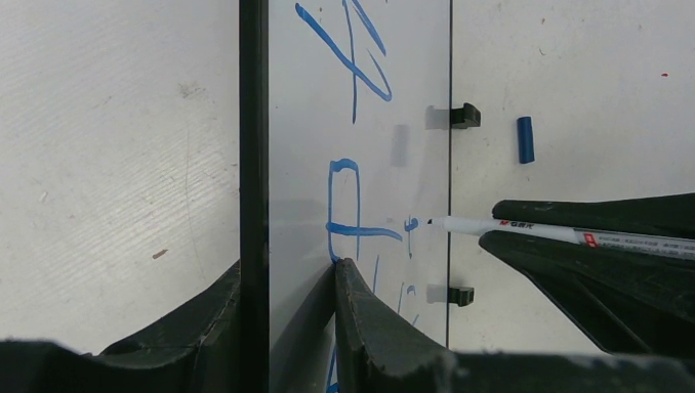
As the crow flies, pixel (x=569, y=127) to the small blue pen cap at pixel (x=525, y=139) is 5.4cm.
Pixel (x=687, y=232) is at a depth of 16.8cm.
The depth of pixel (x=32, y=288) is 30.8cm.
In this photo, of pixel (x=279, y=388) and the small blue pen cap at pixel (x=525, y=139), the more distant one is the small blue pen cap at pixel (x=525, y=139).
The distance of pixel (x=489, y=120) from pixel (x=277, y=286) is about 34.9cm.
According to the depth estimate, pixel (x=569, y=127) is 43.3cm from the camera.
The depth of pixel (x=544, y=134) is 42.6cm.
